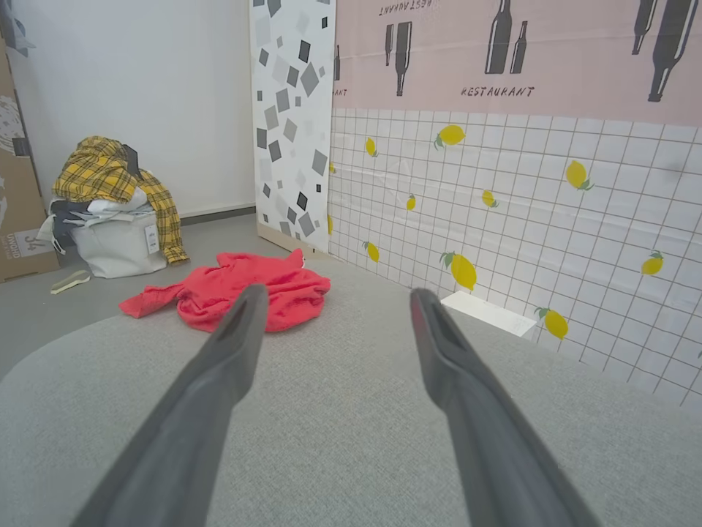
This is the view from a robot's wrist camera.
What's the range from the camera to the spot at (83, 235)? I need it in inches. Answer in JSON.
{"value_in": 50.4}
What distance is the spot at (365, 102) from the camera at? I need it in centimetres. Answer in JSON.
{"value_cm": 112.4}
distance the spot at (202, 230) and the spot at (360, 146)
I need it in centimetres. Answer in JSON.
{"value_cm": 111.6}
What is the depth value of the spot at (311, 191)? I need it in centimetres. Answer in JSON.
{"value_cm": 141.4}
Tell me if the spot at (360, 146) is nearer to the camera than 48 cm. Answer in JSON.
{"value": false}
